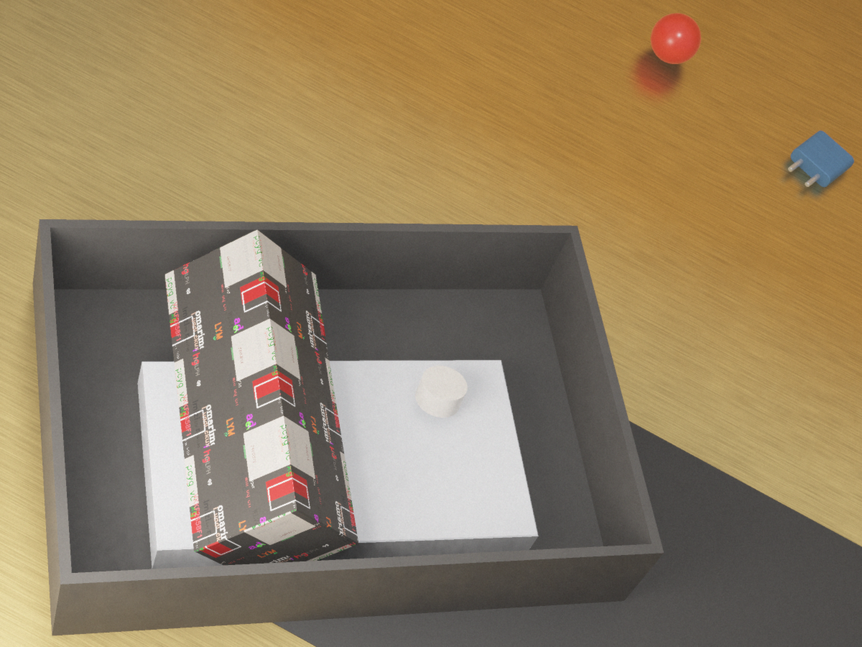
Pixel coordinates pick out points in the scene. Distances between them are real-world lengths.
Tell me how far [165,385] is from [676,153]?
19.86 inches

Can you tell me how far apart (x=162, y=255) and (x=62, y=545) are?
24.5cm

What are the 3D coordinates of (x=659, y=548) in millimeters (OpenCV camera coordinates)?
(147, 145, 1075)

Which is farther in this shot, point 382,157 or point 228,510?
point 382,157

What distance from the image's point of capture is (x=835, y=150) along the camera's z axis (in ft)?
4.622

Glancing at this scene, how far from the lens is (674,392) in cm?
124.4

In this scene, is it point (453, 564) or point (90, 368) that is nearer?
point (453, 564)

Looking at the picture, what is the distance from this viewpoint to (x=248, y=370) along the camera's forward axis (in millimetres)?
1050

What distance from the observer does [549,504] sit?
1158mm

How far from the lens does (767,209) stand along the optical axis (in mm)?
1372

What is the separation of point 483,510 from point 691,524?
16.8 cm

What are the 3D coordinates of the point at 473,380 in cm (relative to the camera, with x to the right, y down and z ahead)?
(2.9, 4.0, 116.3)

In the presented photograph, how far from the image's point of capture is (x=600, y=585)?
110.3 centimetres

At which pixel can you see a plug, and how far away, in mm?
(821, 159), 1399 mm

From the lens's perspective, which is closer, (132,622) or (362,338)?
(132,622)

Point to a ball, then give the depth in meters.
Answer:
[675,38], 1.405 meters

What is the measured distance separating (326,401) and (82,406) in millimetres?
165

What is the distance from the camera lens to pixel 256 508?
100.4cm

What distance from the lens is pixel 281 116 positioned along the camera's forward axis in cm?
129.6
